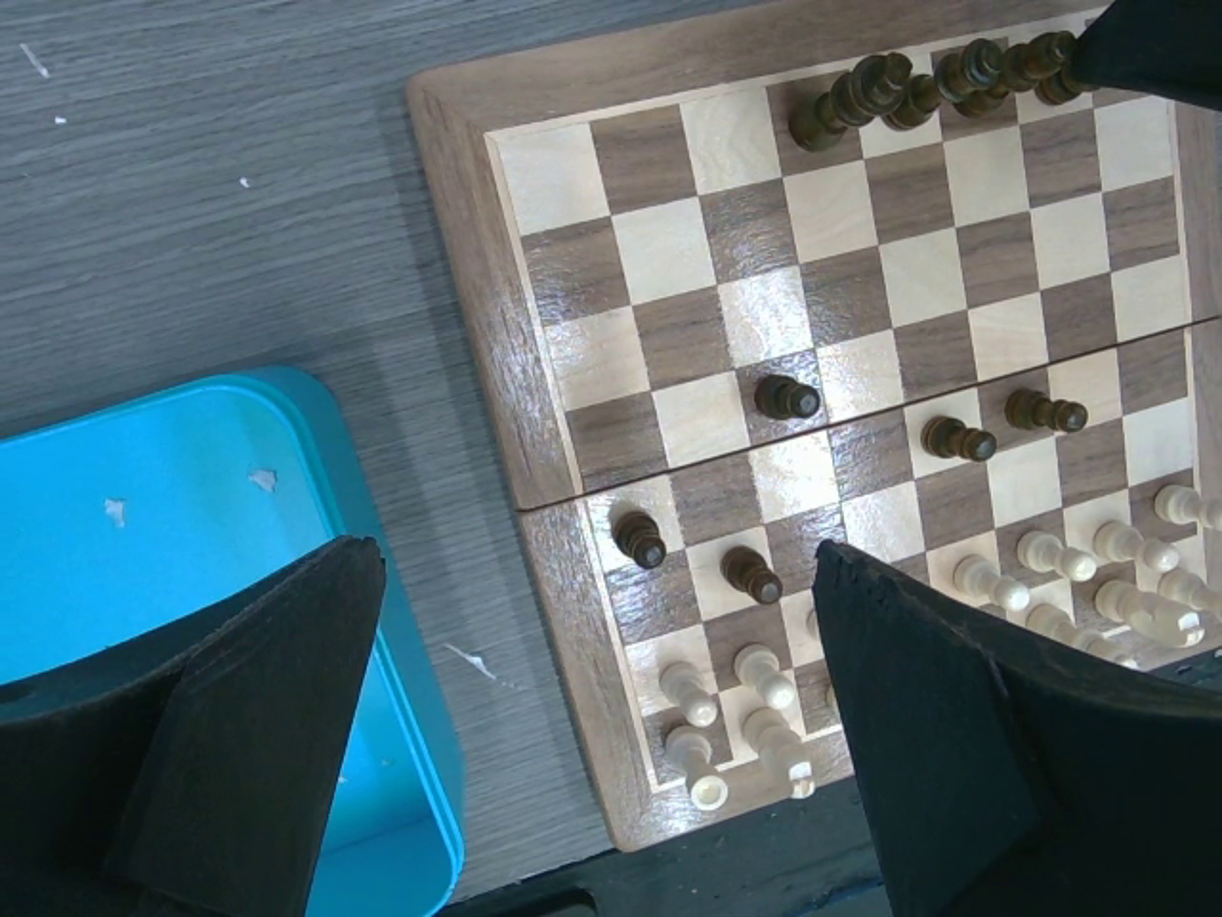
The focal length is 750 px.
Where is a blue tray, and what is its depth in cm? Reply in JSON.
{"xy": [146, 511], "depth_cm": 25.5}
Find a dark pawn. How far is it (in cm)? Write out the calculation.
Position in the image: (745, 568)
Edge pixels: (728, 553), (777, 601)
Size in pixels = √((777 − 728)² + (601 − 553)²) = 69 px
Actual size ≈ 2.5 cm
Depth = focal length × actual size / size in pixels = 750 × 2.5 / 69 = 27.2 cm
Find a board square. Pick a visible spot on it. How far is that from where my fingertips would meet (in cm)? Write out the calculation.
Where the fingertips would meet: at (595, 554), depth ≈ 14.9 cm
Board square: at (642, 144), depth ≈ 24.3 cm
Ahead = object depth − fingertip depth = 24.3 − 14.9 = 9.4 cm
Right of the fingertips ≈ 1.3 cm
Down from the fingertips ≈ -12.2 cm
Distance = √(ahead² + right² + down²) = √(9.4² + 1.3² + (-12.2)²) = 15.5 cm
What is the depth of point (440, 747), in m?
0.255
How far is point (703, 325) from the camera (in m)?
0.256
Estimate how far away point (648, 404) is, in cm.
25.7
